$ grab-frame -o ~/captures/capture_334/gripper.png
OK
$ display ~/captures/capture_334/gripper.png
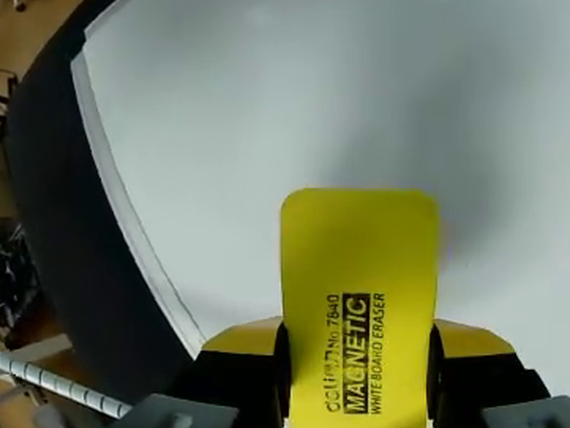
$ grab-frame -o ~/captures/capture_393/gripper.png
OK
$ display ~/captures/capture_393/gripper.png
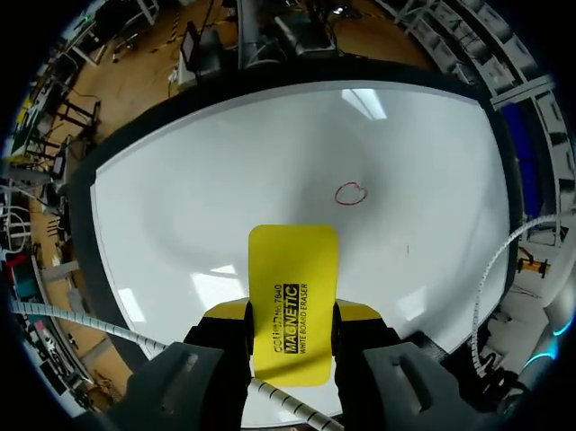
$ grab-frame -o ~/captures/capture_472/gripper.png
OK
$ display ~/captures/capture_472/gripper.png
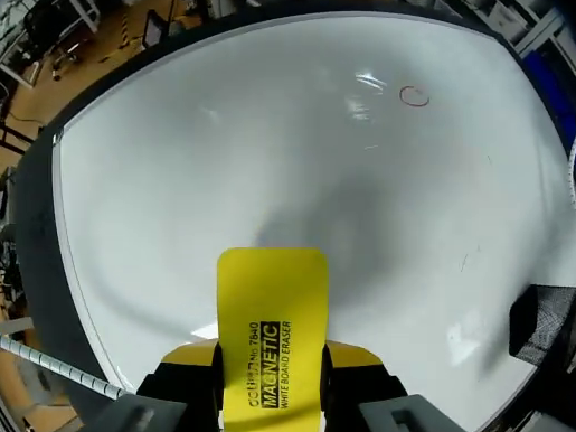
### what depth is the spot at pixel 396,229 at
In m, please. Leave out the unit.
0.168

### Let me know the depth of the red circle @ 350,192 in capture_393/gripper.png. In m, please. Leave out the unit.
0.210

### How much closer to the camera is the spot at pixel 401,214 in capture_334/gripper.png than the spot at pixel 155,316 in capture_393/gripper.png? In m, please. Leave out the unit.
0.107

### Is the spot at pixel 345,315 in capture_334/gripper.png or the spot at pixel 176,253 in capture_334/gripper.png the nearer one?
spot at pixel 345,315 in capture_334/gripper.png

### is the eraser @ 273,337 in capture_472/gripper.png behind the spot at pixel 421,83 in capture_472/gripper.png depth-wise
No.

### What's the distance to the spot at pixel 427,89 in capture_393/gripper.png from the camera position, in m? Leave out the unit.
0.215

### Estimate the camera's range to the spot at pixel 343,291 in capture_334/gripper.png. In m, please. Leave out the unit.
0.090

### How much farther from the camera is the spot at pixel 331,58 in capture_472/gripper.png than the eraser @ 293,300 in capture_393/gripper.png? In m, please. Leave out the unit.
0.107

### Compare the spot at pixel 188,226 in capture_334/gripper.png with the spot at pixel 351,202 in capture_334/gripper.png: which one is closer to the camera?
spot at pixel 351,202 in capture_334/gripper.png

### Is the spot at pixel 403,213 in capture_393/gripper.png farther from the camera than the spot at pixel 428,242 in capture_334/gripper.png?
Yes.

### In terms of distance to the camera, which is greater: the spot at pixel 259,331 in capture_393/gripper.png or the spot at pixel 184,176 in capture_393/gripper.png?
spot at pixel 184,176 in capture_393/gripper.png

